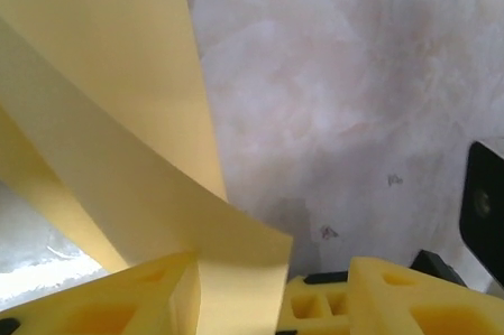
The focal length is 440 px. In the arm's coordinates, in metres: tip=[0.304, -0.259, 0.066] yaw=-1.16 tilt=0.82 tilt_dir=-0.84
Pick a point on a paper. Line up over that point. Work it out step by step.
Paper: pixel (88, 67)
Spot straight below the gripper: (147, 204)
Error right in the image ≈ -0.015 m
Error up in the image ≈ 0.041 m
Image right, in the arm's axes = (cos(yaw), sin(yaw)) = (cos(-1.16), sin(-1.16)) = (0.399, -0.917)
Image up, in the arm's axes = (-sin(yaw), cos(yaw)) = (0.917, 0.399)
Move = error right * image right + error up * image up = -0.015 * (0.399, -0.917) + 0.041 * (0.917, 0.399) = (0.032, 0.030) m
Target = tip + move = (0.304, -0.259) + (0.032, 0.030) = (0.336, -0.229) m
Distance to move = sqrt(0.032^2 + 0.030^2) = 0.044 m
Already lined up (within 0.02 m)? 0.044 >= 0.02, so no
